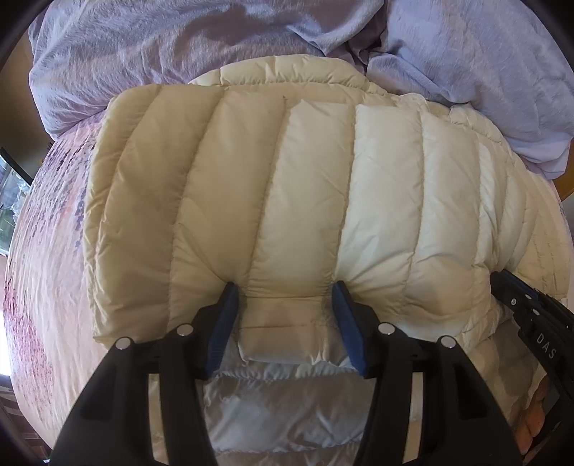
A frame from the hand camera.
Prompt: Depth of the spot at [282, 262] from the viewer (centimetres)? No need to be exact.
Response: About 11 centimetres.

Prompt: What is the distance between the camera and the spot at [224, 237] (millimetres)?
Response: It's about 106 millimetres away.

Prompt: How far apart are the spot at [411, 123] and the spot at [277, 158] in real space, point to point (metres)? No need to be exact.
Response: Straight line: 0.08 metres.

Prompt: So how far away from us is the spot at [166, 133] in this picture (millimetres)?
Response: 100 millimetres from the camera.

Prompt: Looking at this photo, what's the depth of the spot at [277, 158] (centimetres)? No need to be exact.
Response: About 11 centimetres.

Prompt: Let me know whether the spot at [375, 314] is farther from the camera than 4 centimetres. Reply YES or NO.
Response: YES.

